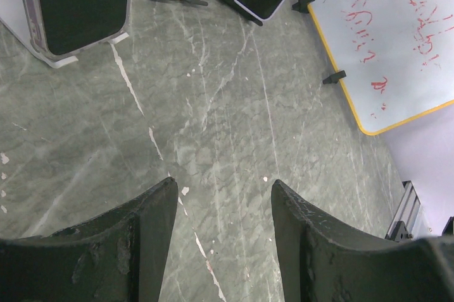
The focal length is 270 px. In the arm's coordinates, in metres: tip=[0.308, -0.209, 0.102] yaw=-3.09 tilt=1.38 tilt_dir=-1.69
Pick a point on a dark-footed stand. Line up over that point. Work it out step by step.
Dark-footed stand: pixel (245, 12)
Spot straight below the gripper: (146, 211)
Gap right in the picture ≈ 0.087 m
Gap up in the picture ≈ 0.275 m
Picture right, in the arm's axes = (cos(yaw), sin(yaw)) = (cos(-3.09), sin(-3.09)) = (-0.999, -0.052)
Picture up, in the arm's axes = (-sin(yaw), cos(yaw)) = (0.052, -0.999)
Move = gap right * picture right + gap up * picture up = 0.087 * (-0.999, -0.052) + 0.275 * (0.052, -0.999) = (-0.073, -0.279) m
Goal = tip + move = (0.308, -0.209) + (-0.073, -0.279) = (0.235, -0.488) m
Distance to move = sqrt((-0.073)^2 + (-0.279)^2) = 0.288 m
Already lined up (within 0.02 m)? 0.288 >= 0.02, so no
